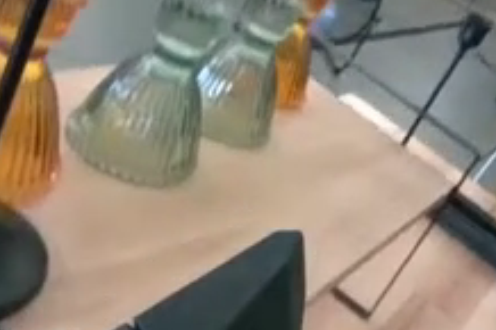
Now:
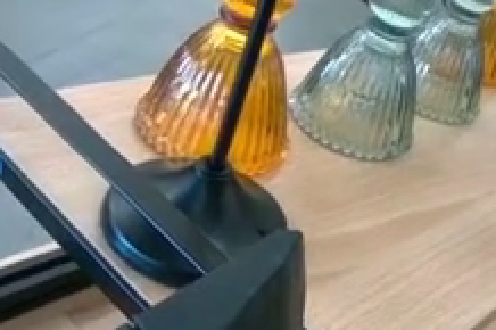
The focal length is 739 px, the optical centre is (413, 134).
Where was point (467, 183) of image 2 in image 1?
[249, 208]
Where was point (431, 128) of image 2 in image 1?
[218, 151]
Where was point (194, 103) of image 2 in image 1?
out of view
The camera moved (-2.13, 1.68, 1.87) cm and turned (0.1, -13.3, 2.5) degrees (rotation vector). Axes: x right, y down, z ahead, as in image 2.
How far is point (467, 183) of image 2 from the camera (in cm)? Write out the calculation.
Same point in image 1: (249, 208)
Lens distortion: small
Without the rotation = (249, 208) rotated by (-0.1, 13.3, -2.5) degrees = (426, 211)
Parallax in x = 426 - 467 = -41 px
Pixels from centre = 426 - 413 = 13 px
Depth = (focal length * move right - pixels from centre * move ahead) / parallax = (739 * (-2.13) - 13 * 1.87) / (-41) = (-1574.07 - 24.31) / (-41) = -1598.38 / (-41) = 39.0 cm
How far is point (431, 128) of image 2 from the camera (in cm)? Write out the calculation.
Same point in image 1: (218, 151)
Lens distortion: small
Without the rotation = (218, 151) rotated by (-0.1, 13.3, -2.5) degrees = (395, 156)
Parallax in x = 395 - 431 = -36 px
Pixels from centre = 395 - 413 = -18 px
Depth = (focal length * move right - pixels from centre * move ahead) / parallax = (739 * (-2.13) - (-18) * 1.87) / (-36) = (-1574.07 - (-33.66)) / (-36) = -1540.41 / (-36) = 42.8 cm
